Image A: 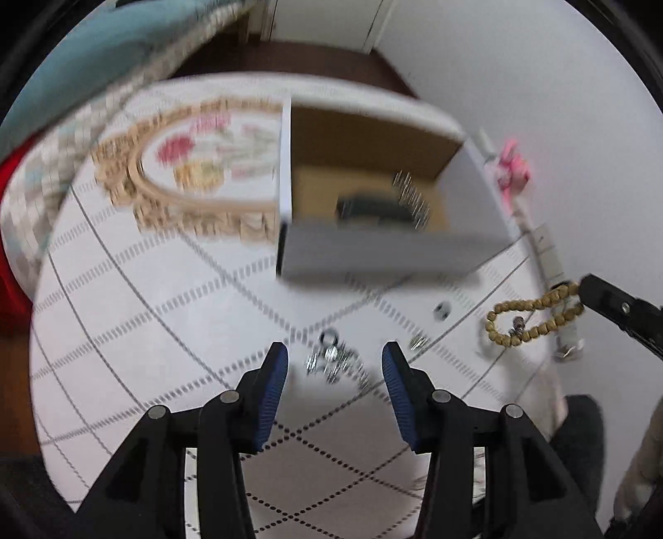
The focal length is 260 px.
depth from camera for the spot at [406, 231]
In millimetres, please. 134 millimetres or so.
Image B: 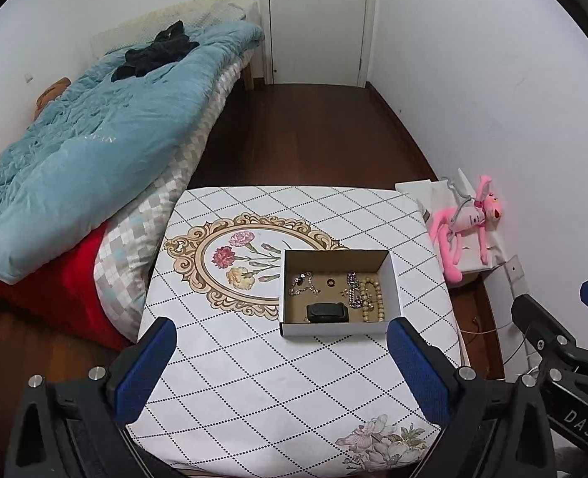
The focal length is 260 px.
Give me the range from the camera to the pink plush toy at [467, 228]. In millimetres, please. 792 millimetres, roughly.
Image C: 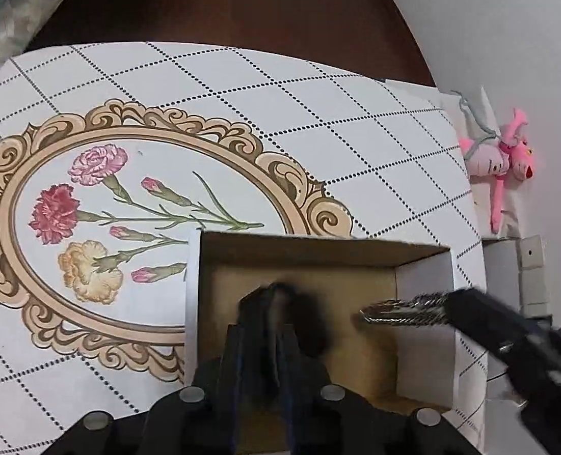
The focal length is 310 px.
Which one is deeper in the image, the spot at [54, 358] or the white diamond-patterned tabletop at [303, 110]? Farther: the white diamond-patterned tabletop at [303, 110]
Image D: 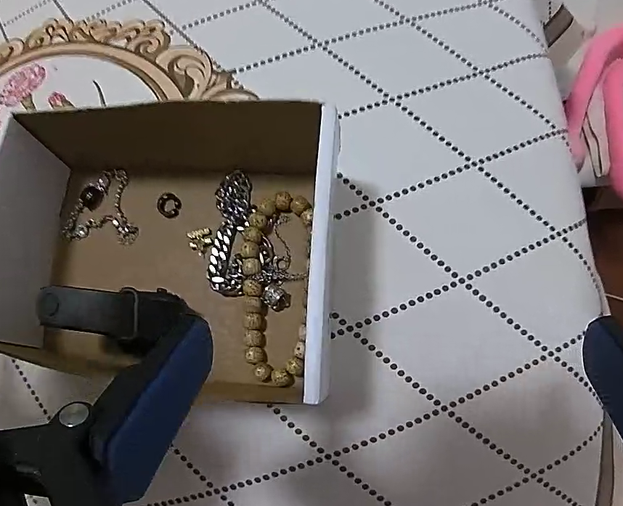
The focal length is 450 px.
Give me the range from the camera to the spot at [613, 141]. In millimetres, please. 451 millimetres or so.
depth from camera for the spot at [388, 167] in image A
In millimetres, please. 233 millimetres from the camera.
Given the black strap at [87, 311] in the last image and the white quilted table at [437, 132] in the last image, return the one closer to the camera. The black strap is nearer the lens.
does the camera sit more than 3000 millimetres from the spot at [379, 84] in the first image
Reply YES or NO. NO
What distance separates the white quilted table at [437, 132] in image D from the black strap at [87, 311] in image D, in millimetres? Roughly 207 millimetres in a straight line.
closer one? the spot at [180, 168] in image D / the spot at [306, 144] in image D I'd say the spot at [306, 144] in image D.
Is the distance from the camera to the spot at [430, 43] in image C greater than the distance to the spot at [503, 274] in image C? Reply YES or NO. YES
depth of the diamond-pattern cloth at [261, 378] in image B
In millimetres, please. Its depth is about 340 millimetres.
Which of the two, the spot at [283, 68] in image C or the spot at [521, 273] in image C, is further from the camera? The spot at [521, 273] in image C is the more distant one.
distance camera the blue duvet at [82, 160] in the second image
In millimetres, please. Roughly 385 millimetres.
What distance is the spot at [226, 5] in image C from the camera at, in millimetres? Its depth is about 912 millimetres.
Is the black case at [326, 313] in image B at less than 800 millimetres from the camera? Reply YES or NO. YES
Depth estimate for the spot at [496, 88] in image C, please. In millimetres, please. Approximately 695 millimetres.
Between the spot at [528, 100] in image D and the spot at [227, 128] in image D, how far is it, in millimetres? Close to 182 millimetres.
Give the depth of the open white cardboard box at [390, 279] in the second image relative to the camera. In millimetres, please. Maybe 383 millimetres.
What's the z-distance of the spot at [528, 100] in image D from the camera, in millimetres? That's 241 millimetres.
